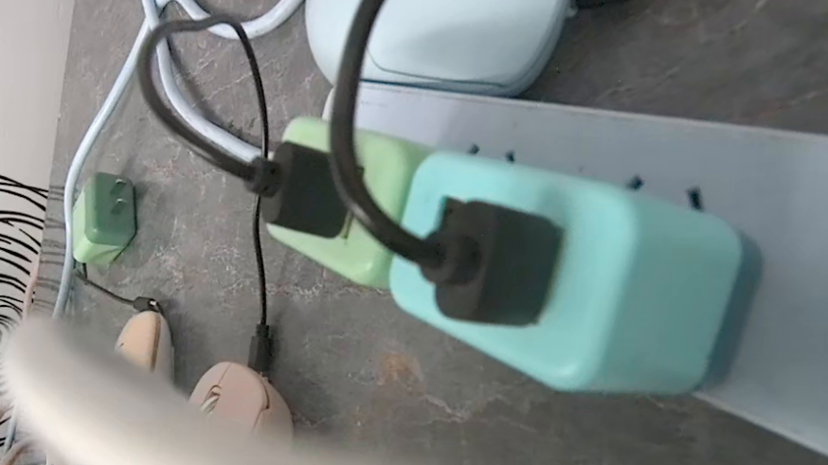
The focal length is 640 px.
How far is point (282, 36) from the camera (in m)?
0.29
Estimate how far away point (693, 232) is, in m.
0.09
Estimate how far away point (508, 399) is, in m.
0.17
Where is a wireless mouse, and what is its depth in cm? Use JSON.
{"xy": [481, 1], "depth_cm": 16.2}
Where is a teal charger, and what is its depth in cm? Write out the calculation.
Location: (633, 324)
Endpoints: (536, 378), (593, 181)
Apparent size = √((593 − 536)² + (378 − 181)²) = 205 px
Real size ≈ 2.5 cm
Distance = focal length × real size / apparent size = 640 × 2.5 / 205 = 7.8 cm
